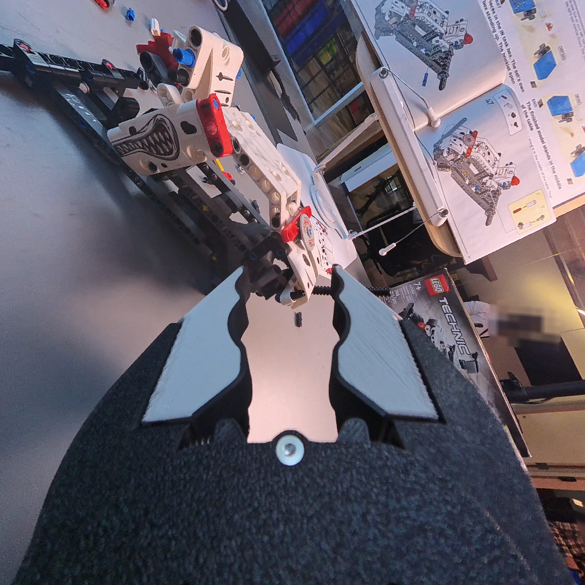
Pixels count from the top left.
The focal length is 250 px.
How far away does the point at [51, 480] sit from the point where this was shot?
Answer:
9.2cm
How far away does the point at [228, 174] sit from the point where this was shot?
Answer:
24.3cm
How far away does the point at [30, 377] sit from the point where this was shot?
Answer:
9.7cm
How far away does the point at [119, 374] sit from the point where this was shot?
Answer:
12.1cm
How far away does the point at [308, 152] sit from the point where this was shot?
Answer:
51.4cm
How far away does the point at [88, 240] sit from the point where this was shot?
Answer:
13.1cm
